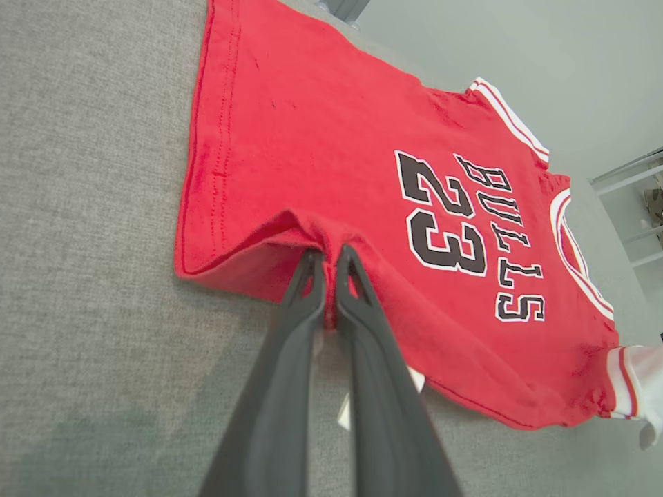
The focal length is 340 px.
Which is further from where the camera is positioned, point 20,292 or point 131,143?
point 131,143

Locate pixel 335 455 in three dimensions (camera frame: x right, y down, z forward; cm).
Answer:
(0.2, 9.5, 15.8)

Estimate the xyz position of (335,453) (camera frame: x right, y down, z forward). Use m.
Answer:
(0.002, 0.095, 0.157)

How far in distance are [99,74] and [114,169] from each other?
0.174 ft

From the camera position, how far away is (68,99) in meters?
0.139

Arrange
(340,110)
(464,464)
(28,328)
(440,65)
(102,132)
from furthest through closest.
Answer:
1. (440,65)
2. (340,110)
3. (464,464)
4. (102,132)
5. (28,328)

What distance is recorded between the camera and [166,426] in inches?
4.90

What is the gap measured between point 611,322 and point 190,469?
425mm

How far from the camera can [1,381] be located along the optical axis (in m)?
0.102

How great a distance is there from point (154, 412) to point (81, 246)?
0.227 ft

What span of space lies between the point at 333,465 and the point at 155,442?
0.259 feet

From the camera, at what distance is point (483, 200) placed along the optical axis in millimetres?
301

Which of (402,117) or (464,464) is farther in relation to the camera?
(402,117)

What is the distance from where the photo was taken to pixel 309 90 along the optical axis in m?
0.229

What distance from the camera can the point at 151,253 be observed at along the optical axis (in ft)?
0.453

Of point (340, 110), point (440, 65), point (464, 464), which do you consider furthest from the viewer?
point (440, 65)

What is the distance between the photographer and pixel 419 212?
243mm

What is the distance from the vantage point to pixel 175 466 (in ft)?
0.402

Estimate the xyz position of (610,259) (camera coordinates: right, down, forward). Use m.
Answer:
(0.368, 0.014, 0.455)

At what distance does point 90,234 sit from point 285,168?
0.339ft

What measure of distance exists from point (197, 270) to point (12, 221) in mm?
68

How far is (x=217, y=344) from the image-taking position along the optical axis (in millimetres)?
142

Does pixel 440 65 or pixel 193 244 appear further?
pixel 440 65
